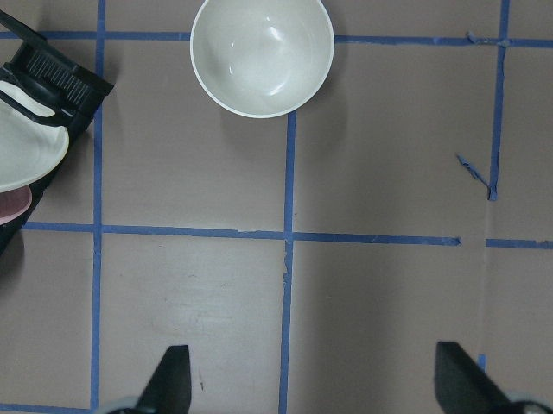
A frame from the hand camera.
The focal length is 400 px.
Find the real distance, not the image one, between the point at <85, 43> and the point at <190, 291>. Report lengths in centimeters. Round it.
Answer: 33 centimeters.
What's the distance to the point at <473, 322> from the camera position (centimeters)? Round it.
Answer: 49 centimeters.
Depth to the point at <390, 326>, please. Report lengths in centimeters. Round it.
Answer: 49 centimeters.
